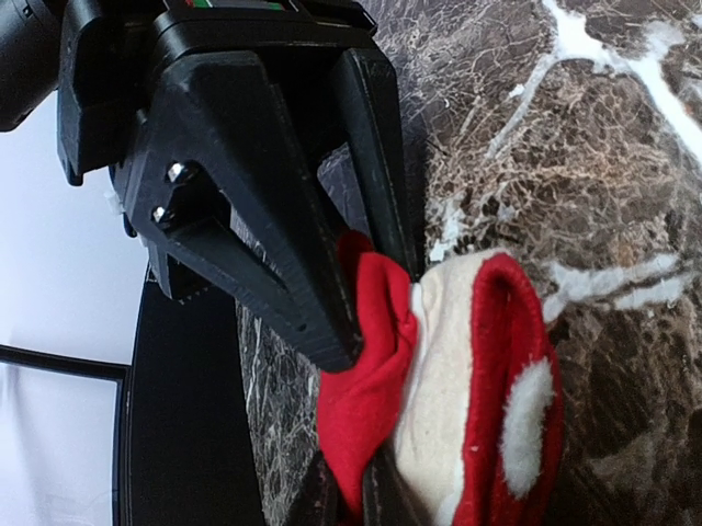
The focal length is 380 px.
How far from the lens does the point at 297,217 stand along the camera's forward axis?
8.0 cm

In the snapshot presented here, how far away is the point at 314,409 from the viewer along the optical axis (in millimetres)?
156

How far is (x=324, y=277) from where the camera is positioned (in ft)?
0.276

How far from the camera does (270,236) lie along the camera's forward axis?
0.266 ft

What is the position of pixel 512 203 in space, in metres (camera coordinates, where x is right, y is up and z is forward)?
(0.045, 0.016, 0.090)

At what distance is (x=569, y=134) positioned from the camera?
7.7 cm

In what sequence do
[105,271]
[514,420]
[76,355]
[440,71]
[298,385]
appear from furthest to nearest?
1. [105,271]
2. [76,355]
3. [298,385]
4. [440,71]
5. [514,420]

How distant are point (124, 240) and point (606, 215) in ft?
2.133

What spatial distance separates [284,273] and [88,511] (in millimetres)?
503

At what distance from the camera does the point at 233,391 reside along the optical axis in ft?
0.778

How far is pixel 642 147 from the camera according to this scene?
6.0cm

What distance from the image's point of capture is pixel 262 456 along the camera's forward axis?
0.640ft

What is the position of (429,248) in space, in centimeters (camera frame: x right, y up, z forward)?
(2.7, 0.5, 11.6)

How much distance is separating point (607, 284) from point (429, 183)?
7.0 cm

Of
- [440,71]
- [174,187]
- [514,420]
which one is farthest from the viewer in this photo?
[440,71]

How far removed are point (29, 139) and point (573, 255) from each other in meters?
0.792

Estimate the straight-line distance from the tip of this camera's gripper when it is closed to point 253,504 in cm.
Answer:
13.5

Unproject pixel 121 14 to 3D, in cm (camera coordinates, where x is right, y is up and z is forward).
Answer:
(-4.9, 5.6, 6.1)

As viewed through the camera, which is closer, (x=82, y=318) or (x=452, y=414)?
(x=452, y=414)

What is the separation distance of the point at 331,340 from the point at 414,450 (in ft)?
0.104

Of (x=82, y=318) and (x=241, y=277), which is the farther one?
(x=82, y=318)

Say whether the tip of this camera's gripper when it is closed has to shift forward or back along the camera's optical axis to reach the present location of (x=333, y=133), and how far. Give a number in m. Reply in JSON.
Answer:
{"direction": "forward", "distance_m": 0.022}

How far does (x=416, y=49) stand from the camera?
0.467 ft

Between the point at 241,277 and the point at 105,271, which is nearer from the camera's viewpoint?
the point at 241,277

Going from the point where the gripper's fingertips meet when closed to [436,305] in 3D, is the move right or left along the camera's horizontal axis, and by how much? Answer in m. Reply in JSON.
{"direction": "right", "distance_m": 0.020}

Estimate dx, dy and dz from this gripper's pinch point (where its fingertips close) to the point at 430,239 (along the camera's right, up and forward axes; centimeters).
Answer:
(2.5, 6.2, 2.4)

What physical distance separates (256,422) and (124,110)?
0.189 meters
